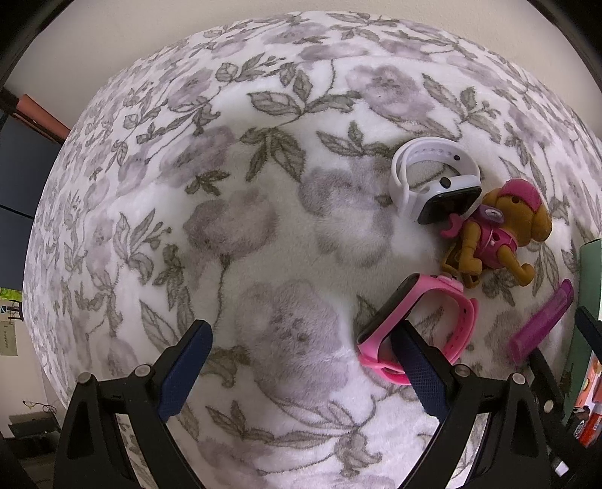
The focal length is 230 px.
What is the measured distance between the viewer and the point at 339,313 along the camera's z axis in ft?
0.383

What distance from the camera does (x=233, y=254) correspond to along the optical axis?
133mm

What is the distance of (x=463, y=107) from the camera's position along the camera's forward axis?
120 millimetres

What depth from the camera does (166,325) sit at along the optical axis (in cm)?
13.5

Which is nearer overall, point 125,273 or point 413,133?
point 413,133

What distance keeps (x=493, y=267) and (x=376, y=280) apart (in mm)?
66

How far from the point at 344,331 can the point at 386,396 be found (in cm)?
4.6

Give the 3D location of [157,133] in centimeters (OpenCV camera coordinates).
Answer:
(-14.3, -12.5, 17.4)

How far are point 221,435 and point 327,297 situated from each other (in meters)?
0.118

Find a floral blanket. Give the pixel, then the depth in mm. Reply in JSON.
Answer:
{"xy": [263, 207], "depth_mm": 134}

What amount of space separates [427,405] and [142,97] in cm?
41.1

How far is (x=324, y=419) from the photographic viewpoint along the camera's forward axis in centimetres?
10.7

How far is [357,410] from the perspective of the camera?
0.105m

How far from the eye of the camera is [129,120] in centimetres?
19.8

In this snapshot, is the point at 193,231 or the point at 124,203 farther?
the point at 124,203

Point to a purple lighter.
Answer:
(542, 324)

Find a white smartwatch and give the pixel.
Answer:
[433, 181]

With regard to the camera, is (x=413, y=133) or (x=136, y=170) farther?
(x=136, y=170)

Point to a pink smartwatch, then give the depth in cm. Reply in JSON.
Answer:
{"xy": [433, 320], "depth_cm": 10.6}

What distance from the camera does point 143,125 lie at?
0.185 meters

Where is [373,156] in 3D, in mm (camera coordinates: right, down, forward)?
(45, -63, 127)
